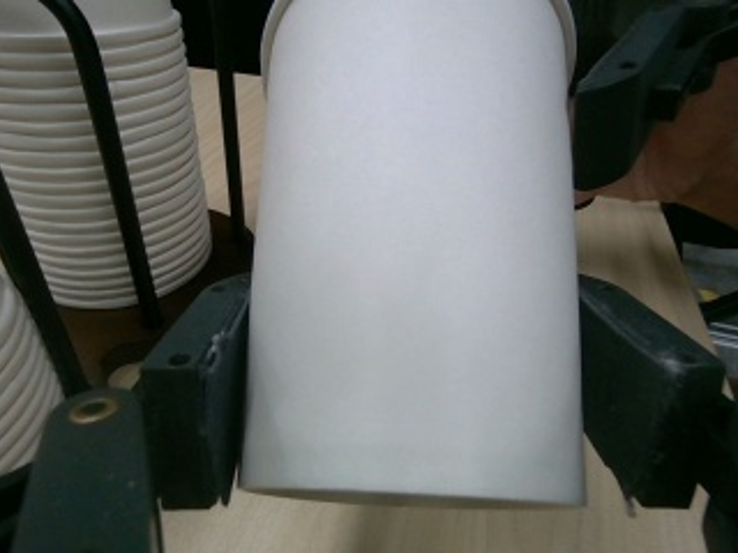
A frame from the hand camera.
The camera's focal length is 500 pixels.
<question>Roughly how much farther back than point (559, 450) is point (35, 206), in inches? No need to be exact.</question>
<answer>Roughly 4 inches</answer>
<question>How distant is point (81, 72) from point (559, 450), in inches? No need to be exact.</question>
<answer>Roughly 6 inches</answer>
<question>Point (483, 355) or point (81, 72), farther from camera?</question>
<answer>Point (81, 72)</answer>
<question>Which is closest to the camera between point (621, 58) and point (358, 399)?</question>
<answer>Point (358, 399)</answer>
<question>Quick one: depth of point (185, 526), in inches? No need to be exact.</question>
<answer>Roughly 6 inches</answer>
